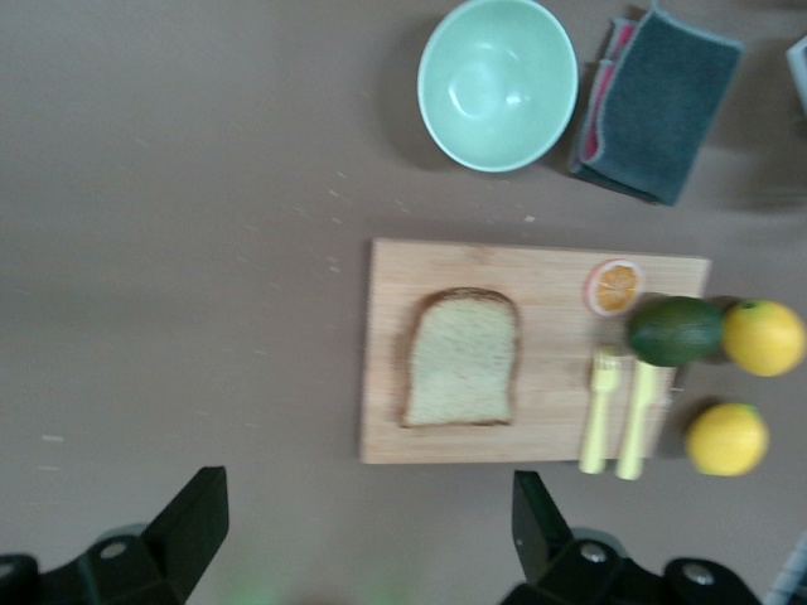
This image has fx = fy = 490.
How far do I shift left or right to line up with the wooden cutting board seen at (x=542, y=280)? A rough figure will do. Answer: Right: 6 in
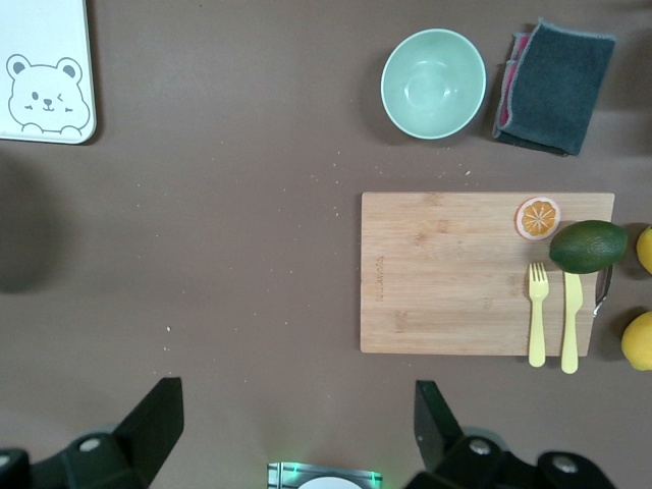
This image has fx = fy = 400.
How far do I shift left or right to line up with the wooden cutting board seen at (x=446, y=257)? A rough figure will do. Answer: Right: 7 in
